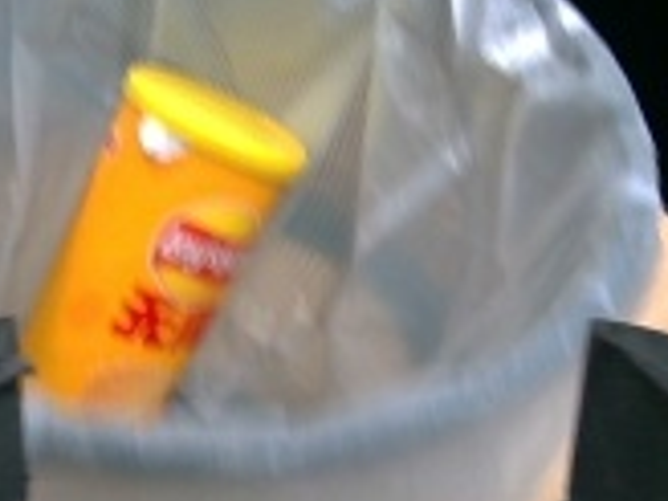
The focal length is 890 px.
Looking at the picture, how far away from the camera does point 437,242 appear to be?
30.5 cm

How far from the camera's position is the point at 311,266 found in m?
0.349

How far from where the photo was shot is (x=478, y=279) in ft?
0.947

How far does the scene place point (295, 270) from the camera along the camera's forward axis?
353 mm

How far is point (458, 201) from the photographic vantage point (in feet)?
0.973

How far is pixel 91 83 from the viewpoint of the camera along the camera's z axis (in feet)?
1.046

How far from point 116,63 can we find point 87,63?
10 mm

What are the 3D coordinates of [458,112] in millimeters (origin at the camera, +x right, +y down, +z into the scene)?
(38, -43, 291)

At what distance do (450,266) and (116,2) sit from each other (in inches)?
5.75

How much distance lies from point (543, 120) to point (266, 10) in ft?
0.348

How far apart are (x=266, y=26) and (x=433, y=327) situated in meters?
0.119

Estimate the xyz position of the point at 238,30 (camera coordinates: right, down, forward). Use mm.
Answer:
(-34, -76, 316)

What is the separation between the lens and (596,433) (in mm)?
98

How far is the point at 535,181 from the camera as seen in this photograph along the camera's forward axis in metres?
0.264

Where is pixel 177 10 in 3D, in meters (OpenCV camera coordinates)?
(-0.056, -0.084, 0.314)

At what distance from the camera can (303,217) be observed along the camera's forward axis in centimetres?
34.2

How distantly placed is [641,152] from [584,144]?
18 mm

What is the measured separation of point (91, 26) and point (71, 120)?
0.035m
